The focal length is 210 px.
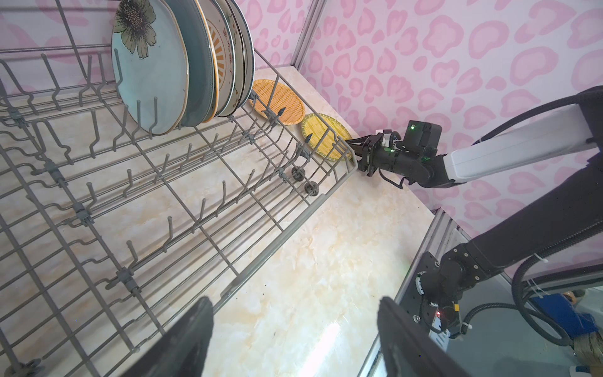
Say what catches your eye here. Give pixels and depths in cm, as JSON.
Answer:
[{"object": "pale blue-green plate", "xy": [150, 71], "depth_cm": 35.0}]

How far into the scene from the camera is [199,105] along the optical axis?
34.8 centimetres

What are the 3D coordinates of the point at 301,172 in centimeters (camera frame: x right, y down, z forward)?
(1.7, -3.5, 48.8)

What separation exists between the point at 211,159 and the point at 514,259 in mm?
559

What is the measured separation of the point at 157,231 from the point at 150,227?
12 mm

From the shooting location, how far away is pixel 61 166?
30.3cm

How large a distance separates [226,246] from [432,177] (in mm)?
433

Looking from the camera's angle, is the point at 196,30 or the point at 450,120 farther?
the point at 450,120

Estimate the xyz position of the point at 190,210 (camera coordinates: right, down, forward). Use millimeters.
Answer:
(-185, 36, 379)

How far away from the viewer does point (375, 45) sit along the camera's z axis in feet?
2.154

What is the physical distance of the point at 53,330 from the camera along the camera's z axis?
242 millimetres

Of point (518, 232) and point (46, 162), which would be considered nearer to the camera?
point (46, 162)

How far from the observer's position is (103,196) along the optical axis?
12.73 inches

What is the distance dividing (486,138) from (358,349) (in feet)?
1.401

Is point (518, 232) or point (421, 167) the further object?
point (421, 167)

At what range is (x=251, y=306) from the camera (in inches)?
13.48

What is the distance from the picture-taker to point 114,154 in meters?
0.354

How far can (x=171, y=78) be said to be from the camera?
1.071 ft
